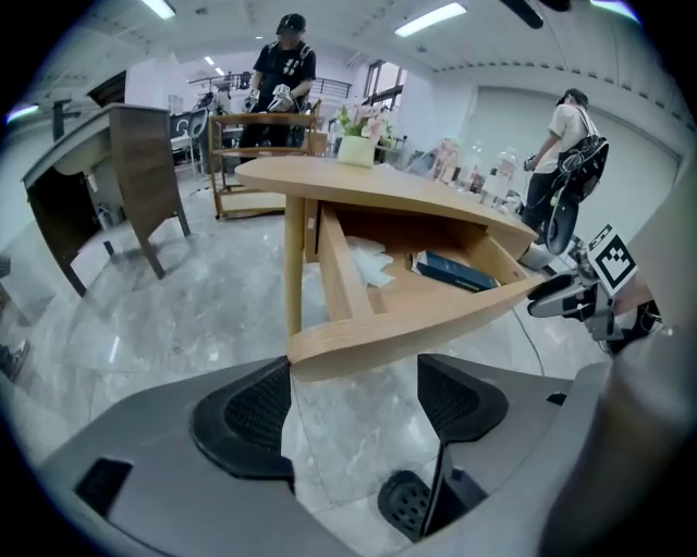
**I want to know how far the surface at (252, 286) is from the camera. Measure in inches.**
23.6

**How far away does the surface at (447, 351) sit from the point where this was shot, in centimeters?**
51.2

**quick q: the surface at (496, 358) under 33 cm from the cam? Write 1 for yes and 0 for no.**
0

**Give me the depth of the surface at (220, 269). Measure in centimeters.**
63.2

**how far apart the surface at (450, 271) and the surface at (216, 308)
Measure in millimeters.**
705

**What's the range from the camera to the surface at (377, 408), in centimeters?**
36.2

